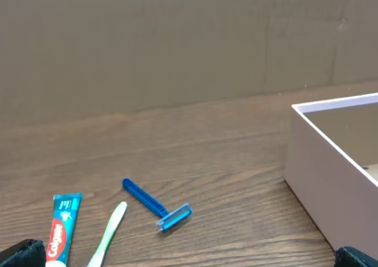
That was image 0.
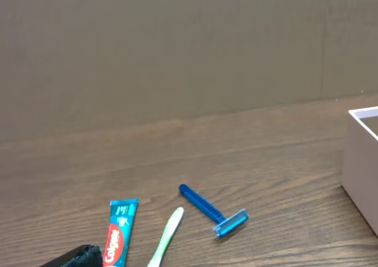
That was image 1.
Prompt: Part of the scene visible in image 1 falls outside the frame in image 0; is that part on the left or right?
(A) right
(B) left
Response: B

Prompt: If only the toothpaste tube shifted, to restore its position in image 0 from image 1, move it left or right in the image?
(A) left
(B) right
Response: A

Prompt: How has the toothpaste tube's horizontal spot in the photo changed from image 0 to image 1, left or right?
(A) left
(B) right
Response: B

